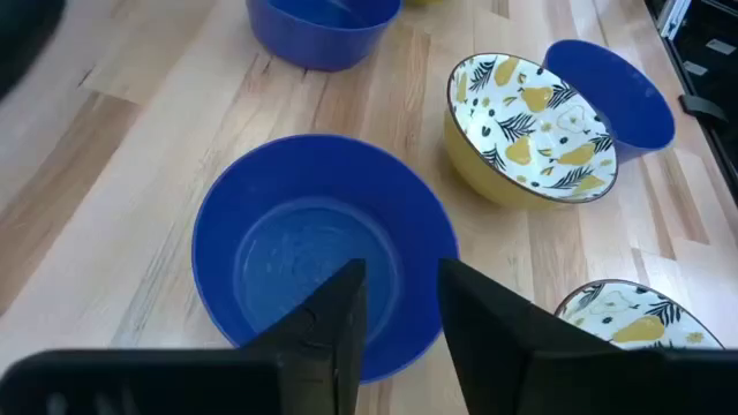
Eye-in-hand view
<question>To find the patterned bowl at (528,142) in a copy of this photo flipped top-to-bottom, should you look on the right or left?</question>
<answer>right</answer>
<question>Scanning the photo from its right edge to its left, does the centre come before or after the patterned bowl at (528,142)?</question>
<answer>after</answer>
